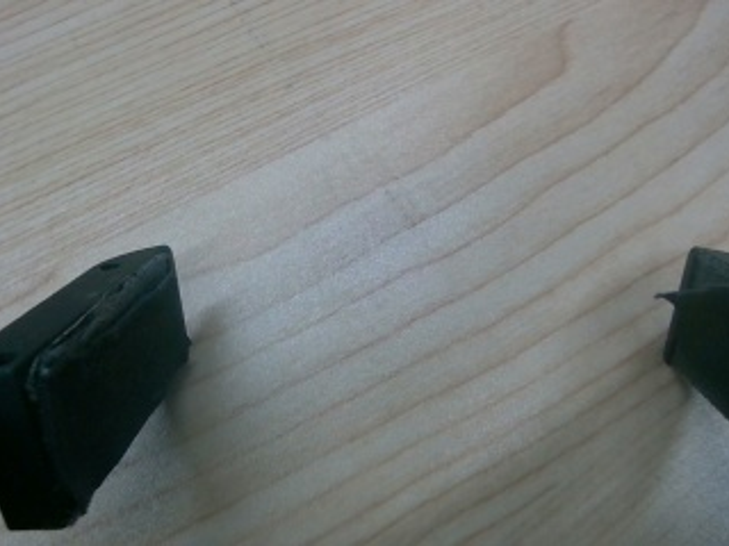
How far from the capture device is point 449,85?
4.69 inches

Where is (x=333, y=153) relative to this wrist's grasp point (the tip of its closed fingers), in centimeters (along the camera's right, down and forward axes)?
(-2.2, -3.4, 0.1)

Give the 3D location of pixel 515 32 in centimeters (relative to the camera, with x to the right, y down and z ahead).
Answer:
(3.9, -6.2, 12.5)

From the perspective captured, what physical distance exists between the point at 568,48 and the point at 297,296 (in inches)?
3.66

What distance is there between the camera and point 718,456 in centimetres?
8.5

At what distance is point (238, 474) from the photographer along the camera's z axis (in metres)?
0.088

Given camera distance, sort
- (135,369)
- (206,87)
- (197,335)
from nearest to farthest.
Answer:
(135,369) < (197,335) < (206,87)

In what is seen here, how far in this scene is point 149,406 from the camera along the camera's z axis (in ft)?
0.249

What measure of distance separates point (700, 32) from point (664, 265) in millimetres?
70

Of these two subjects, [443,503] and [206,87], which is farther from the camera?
[206,87]

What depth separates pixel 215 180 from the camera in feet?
0.363

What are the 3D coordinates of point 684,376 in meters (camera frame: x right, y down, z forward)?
(0.060, 0.019, 0.089)

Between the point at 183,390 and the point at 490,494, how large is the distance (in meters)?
0.059

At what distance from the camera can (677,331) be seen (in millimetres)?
82

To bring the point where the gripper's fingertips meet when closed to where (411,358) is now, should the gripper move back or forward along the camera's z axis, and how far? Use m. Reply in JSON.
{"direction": "back", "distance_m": 0.018}

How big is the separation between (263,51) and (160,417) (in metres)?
0.090

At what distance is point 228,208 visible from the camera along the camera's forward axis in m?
0.108

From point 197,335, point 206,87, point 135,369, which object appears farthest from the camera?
point 206,87

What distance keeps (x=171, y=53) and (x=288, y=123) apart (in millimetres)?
38

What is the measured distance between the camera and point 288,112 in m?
0.117

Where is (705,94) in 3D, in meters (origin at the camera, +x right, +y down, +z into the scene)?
(0.083, -0.044, 0.116)

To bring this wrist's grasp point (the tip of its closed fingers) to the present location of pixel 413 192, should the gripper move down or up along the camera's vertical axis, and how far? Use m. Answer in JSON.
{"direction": "up", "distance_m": 0.024}

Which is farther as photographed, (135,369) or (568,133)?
(568,133)

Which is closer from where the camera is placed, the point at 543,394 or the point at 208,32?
the point at 543,394

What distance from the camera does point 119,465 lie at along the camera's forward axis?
89 millimetres

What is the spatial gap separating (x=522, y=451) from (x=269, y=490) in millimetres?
45

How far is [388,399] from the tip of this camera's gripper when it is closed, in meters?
0.029
